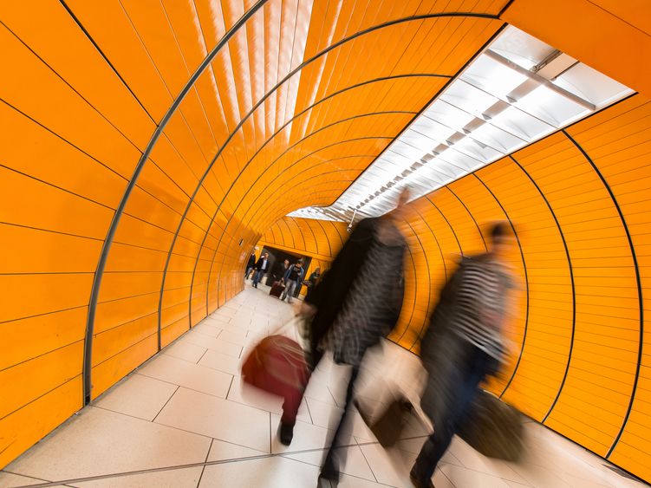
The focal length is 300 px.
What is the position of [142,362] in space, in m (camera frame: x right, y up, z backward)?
(-2.28, -1.51, -4.15)

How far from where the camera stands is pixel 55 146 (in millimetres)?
1832

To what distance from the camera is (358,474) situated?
9.51 feet

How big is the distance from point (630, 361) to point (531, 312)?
8.29 feet

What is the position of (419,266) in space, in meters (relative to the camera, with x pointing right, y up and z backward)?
(4.80, -1.13, -14.80)

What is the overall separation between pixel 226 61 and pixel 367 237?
203 cm

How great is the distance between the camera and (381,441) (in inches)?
143

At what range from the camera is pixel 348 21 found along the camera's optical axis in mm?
3347

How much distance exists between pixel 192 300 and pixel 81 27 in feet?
18.6

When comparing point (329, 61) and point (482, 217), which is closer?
point (329, 61)

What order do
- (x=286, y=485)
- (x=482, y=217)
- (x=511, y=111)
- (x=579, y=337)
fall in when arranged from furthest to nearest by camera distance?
(x=482, y=217) → (x=579, y=337) → (x=511, y=111) → (x=286, y=485)

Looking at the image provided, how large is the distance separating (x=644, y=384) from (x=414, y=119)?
735 cm

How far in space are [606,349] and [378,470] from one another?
21.7 feet

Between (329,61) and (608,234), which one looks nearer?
(329,61)

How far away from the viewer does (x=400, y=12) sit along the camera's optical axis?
132 inches

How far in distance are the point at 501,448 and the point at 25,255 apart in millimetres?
3640

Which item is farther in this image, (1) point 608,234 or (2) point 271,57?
(1) point 608,234

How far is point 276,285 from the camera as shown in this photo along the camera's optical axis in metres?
18.5

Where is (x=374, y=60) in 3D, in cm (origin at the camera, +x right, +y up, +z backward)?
(73, 264, -430)

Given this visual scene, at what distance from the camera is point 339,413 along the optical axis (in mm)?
2459

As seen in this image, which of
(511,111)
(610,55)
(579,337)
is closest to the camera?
(610,55)

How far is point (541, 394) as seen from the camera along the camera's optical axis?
7461 millimetres

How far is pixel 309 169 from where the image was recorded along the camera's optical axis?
981 centimetres
